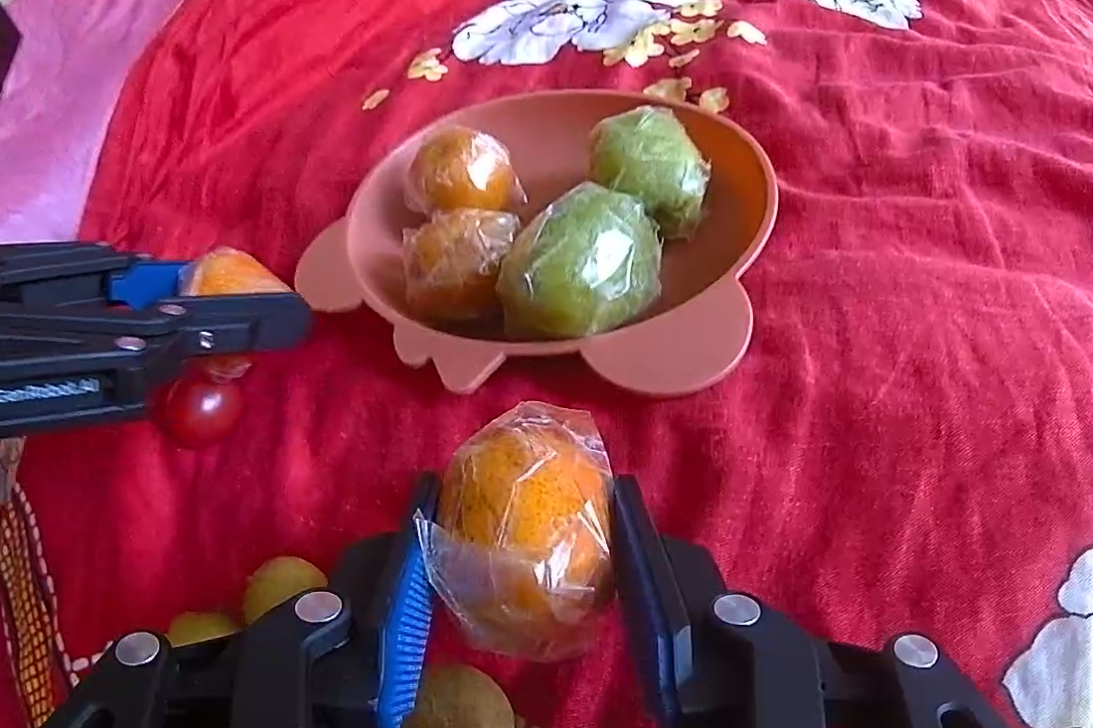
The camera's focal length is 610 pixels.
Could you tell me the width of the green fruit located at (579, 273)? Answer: 0.044 m, roughly.
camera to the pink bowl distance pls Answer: 0.155 m.
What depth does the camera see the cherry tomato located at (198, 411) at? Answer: About 0.189 m.
